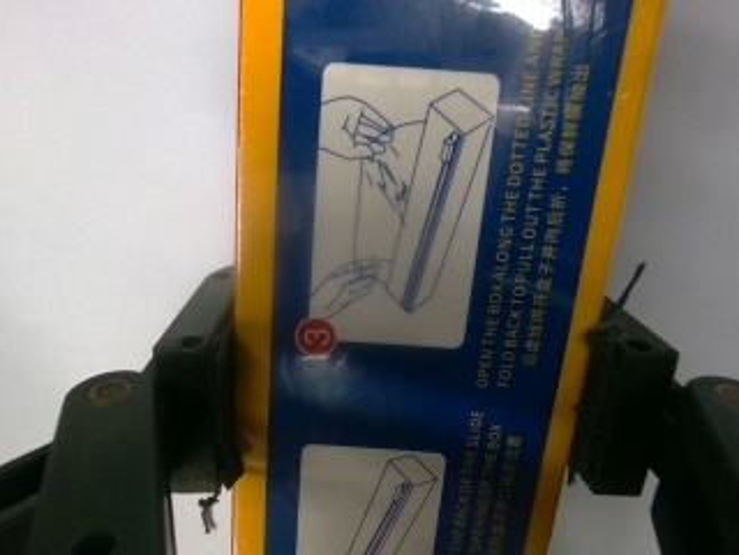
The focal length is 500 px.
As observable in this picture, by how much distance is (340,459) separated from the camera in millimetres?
85

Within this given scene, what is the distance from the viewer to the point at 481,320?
0.262 ft

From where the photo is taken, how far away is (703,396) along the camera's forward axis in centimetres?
6.9

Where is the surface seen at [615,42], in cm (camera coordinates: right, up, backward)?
(3.4, 3.3, -7.1)

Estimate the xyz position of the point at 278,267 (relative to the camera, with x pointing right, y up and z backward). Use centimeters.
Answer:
(-1.4, 0.2, -7.8)

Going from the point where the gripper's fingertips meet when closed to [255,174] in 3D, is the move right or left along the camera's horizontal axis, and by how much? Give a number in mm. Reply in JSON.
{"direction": "left", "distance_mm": 19}

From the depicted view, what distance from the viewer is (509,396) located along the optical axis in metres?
0.083

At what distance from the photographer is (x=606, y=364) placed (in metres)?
0.079

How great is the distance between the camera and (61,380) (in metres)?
0.206

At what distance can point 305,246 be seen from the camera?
0.077 metres

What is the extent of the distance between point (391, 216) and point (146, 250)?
138 mm

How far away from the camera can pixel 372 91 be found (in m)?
0.071

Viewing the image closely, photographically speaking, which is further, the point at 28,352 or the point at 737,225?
the point at 28,352

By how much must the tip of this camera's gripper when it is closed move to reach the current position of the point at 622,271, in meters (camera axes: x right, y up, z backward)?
(0.066, 0.008, -0.027)

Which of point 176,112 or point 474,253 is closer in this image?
point 474,253

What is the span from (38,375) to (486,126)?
0.222 meters

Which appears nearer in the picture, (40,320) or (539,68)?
(539,68)

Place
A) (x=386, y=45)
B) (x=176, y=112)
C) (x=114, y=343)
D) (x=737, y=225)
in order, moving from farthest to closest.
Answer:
1. (x=114, y=343)
2. (x=176, y=112)
3. (x=737, y=225)
4. (x=386, y=45)

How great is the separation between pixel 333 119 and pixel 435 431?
5.2 cm

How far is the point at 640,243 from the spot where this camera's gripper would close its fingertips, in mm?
76

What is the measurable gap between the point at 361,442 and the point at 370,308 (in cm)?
2.4

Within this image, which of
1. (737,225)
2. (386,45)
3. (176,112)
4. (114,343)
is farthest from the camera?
(114,343)

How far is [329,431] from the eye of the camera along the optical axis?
0.276 feet

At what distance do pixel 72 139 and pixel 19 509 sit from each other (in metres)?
0.164

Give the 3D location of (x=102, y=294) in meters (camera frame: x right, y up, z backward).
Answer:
(-0.106, -0.007, -0.192)

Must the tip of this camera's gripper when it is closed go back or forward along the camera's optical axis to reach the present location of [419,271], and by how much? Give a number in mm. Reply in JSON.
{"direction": "back", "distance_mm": 35}
